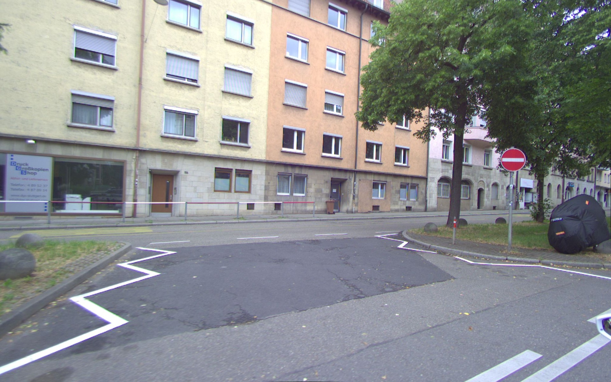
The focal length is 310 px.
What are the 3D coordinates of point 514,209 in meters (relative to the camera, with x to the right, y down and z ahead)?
(20.50, 1.57, 31.05)

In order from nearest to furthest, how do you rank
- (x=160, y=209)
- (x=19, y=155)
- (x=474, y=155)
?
(x=19, y=155) → (x=160, y=209) → (x=474, y=155)

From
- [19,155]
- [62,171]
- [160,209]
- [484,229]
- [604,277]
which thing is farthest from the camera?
[62,171]

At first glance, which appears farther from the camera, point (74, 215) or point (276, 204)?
point (276, 204)

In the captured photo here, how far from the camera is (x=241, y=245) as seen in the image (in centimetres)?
832

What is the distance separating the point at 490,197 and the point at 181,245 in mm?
34019

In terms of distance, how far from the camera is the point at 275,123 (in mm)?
19772

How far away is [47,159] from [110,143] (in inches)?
100

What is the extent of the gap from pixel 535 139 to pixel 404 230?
8.01 m

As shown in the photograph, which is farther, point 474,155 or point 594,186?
point 594,186

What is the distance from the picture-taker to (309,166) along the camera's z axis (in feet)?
69.7

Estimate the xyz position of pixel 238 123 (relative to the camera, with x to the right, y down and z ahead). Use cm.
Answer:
(-415, -403, 1876)

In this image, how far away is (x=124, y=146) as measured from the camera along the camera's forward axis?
609 inches

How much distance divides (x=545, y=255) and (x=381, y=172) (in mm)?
17372

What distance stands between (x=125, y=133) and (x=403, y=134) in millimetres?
19998

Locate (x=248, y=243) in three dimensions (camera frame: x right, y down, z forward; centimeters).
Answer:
(-164, 132, 864)

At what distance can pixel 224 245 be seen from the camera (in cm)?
813

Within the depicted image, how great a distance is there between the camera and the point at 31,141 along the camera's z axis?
44.2ft

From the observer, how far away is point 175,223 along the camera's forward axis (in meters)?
14.3

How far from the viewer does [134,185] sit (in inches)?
616

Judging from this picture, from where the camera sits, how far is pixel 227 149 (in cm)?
1825

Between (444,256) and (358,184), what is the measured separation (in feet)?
52.2

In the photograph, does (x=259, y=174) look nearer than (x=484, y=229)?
No
